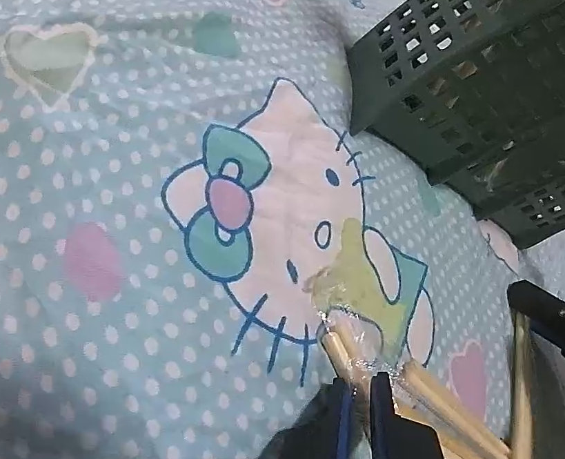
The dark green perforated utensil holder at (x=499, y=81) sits 6.0 in from the camera.
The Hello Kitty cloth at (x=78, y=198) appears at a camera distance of 3.6 in.
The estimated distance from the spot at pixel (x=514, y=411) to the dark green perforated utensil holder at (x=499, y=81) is 6.2 in.
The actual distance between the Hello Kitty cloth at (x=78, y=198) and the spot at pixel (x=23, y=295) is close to 1.0 in.
